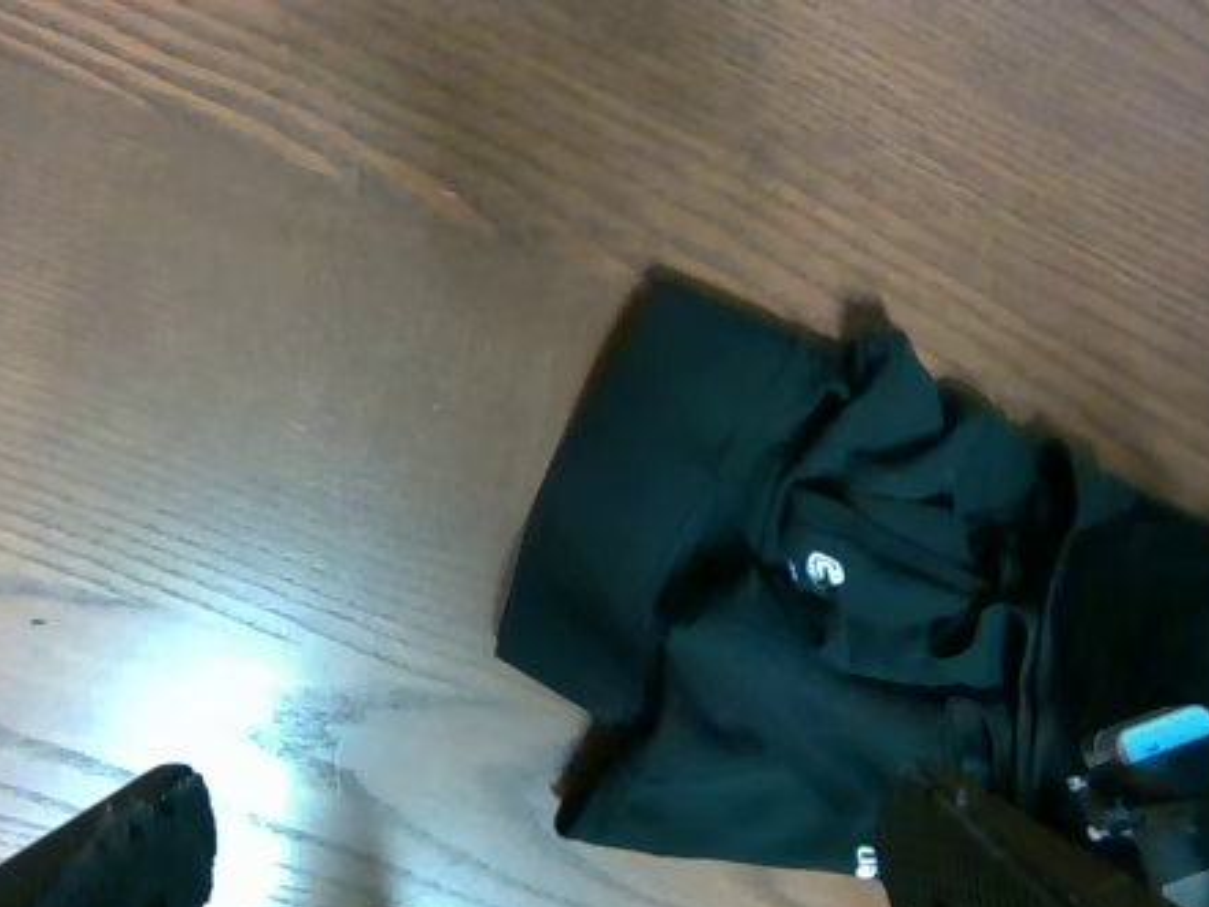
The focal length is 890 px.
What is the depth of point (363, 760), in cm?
36.8
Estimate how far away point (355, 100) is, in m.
0.346
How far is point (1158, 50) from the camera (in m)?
0.410
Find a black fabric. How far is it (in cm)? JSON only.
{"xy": [1045, 606], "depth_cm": 38.0}
